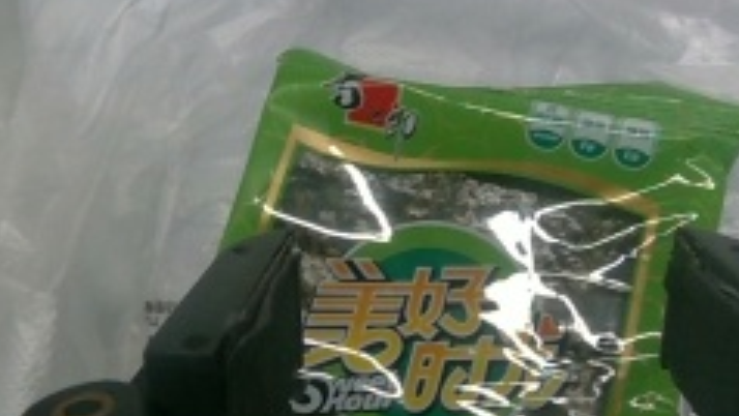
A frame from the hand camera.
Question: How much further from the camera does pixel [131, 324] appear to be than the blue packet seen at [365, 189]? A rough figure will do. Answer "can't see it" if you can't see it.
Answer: can't see it

Question: Tell me how far into the scene the green seaweed snack packet seen at [470, 346] sits, measured from the camera. A rough figure will do. Answer "can't see it" if you can't see it.
Answer: 14 centimetres

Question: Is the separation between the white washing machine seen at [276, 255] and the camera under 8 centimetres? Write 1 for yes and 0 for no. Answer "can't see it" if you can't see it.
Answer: can't see it

Question: How far away does pixel [411, 107] sit from the point where this was shot? A rough figure will do.
Answer: 16 centimetres

Question: Could you work out the distance between pixel [454, 296] and pixel [374, 280]? A rough figure will do.
Answer: 2 centimetres

